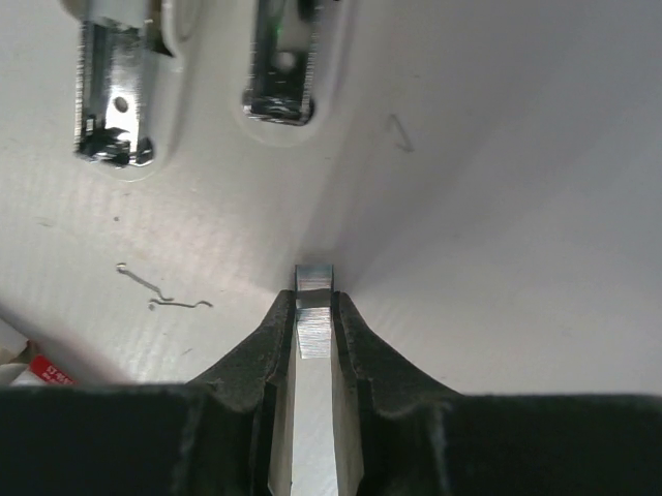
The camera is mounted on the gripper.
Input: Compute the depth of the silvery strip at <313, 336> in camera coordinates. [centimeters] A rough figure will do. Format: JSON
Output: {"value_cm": 15}
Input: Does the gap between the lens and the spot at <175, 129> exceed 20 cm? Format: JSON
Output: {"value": false}
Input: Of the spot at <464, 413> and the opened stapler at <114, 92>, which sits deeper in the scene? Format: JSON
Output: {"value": "opened stapler at <114, 92>"}
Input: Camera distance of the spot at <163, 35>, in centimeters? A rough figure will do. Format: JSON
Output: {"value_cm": 10}
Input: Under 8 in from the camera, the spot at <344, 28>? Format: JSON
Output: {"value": true}
